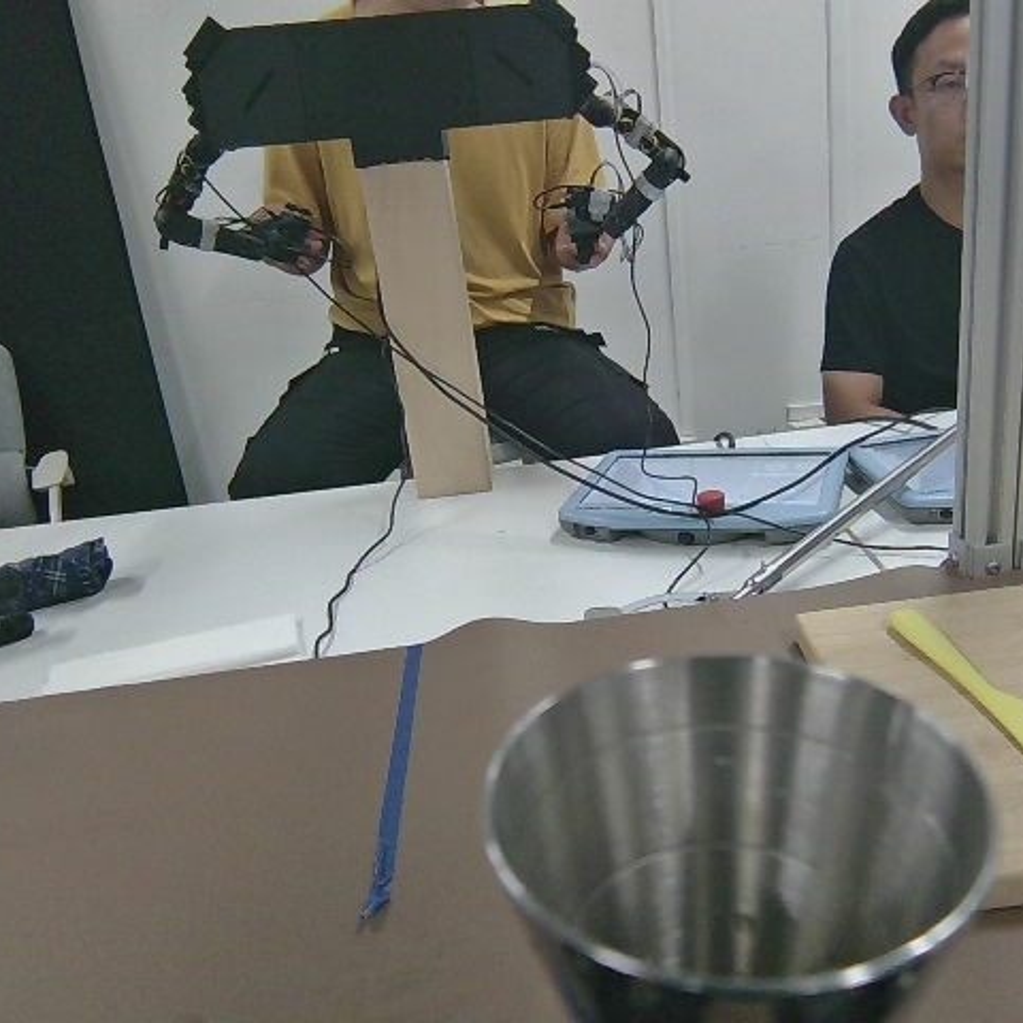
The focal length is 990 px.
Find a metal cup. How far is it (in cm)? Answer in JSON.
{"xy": [729, 840], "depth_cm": 20.9}
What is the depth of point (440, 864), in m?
0.447
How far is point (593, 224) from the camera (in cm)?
130.6
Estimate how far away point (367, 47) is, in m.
1.054
